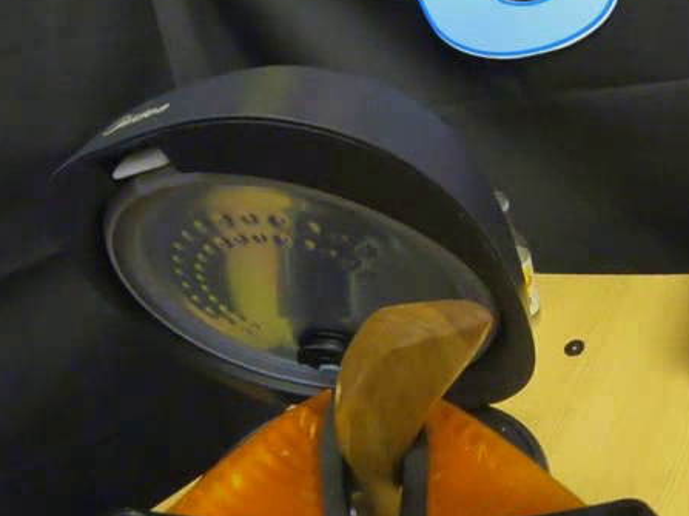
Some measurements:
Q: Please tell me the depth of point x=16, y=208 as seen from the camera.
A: About 68.1 centimetres.
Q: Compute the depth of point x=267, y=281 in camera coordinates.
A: About 23.0 centimetres.
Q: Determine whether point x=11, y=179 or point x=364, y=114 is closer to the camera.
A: Point x=364, y=114.
